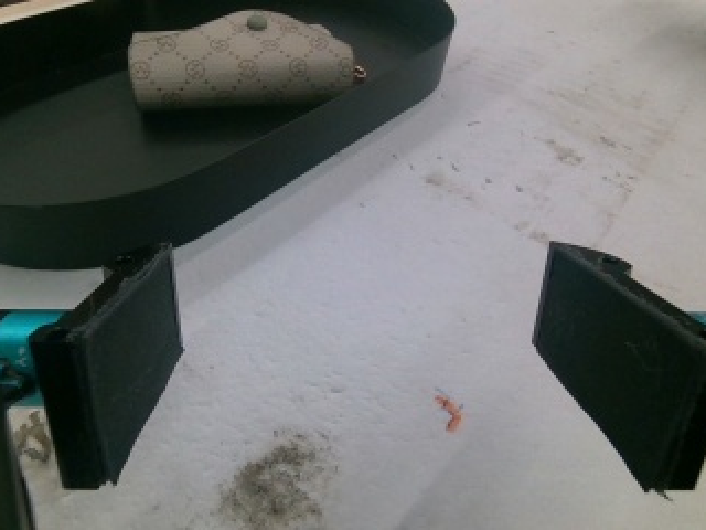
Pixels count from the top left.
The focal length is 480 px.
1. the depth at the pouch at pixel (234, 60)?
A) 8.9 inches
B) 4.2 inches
A
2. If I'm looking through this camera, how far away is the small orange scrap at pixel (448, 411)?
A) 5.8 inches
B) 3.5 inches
A
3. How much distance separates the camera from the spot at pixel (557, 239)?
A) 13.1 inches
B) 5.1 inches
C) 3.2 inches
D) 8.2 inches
D
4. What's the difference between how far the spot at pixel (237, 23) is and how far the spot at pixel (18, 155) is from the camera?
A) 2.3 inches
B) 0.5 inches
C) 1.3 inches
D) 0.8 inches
C
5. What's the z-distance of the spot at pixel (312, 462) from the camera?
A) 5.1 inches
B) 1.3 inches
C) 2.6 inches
A
